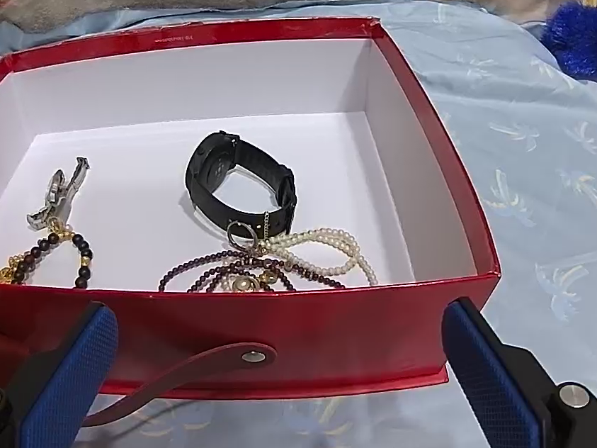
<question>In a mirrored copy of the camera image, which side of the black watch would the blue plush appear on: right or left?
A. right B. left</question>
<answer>B. left</answer>
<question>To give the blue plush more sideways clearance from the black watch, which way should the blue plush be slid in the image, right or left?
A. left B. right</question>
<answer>B. right</answer>
